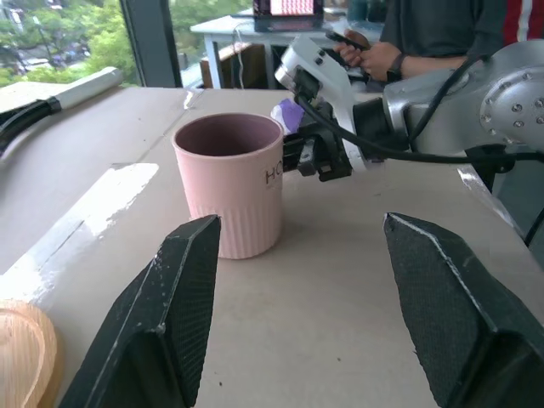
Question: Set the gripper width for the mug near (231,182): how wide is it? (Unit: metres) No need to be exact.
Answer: 0.07 metres

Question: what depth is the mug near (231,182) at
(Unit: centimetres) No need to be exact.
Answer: 22 centimetres

